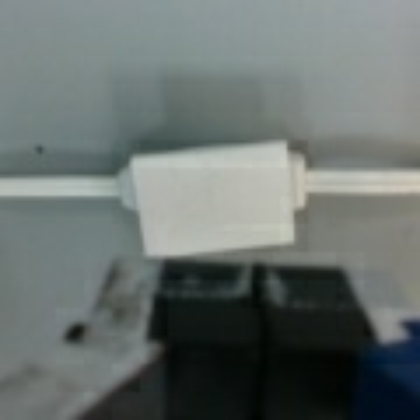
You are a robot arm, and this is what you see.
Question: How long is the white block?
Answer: 43 millimetres

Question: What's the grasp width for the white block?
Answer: 30 millimetres

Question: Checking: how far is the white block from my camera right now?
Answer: 149 millimetres

